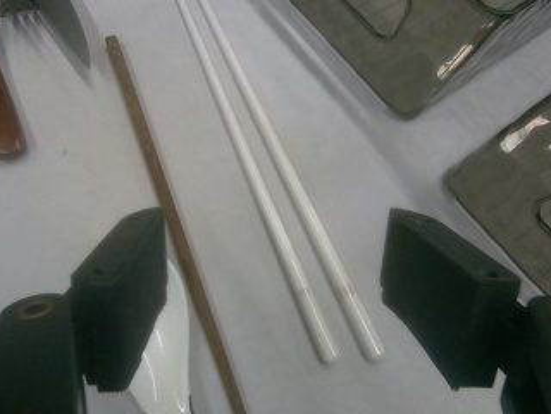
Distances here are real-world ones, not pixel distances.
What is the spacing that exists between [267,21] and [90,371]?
8.80 inches

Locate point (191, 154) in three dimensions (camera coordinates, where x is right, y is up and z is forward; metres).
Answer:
(-0.044, 0.028, 0.194)

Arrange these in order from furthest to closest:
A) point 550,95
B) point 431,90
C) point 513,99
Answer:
1. point 513,99
2. point 431,90
3. point 550,95

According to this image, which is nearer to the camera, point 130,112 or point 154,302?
point 154,302

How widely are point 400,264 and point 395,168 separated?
128mm

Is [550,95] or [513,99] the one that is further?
[513,99]

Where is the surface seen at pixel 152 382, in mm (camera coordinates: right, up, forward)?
(-49, -69, 143)

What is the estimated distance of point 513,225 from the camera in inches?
7.44

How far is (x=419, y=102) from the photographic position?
0.209 meters

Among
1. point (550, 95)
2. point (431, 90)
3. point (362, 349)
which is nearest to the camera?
point (550, 95)

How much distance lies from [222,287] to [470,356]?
0.387 ft

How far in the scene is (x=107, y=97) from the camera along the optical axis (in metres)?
0.196

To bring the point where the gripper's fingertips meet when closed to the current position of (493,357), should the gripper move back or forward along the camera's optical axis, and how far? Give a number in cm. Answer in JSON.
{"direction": "back", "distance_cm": 3.9}

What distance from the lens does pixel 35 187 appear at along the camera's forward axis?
0.568ft

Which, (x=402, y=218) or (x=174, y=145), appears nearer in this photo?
(x=402, y=218)

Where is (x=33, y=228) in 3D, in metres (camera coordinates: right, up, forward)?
(-0.114, -0.010, 0.167)

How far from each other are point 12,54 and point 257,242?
0.565 feet

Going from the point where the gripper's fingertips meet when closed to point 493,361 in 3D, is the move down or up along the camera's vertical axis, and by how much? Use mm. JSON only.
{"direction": "down", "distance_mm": 22}

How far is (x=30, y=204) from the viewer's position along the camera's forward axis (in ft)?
0.558

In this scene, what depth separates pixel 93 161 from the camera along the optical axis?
0.600ft

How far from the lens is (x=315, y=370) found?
0.555 feet

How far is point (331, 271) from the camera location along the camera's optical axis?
0.185 m

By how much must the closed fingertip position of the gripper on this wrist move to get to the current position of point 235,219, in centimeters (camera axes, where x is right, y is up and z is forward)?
(-1.9, 0.0, 7.3)

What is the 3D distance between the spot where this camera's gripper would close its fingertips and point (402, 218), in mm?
37

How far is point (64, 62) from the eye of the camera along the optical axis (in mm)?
199

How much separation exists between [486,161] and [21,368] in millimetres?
195

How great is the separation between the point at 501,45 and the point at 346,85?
0.256 feet
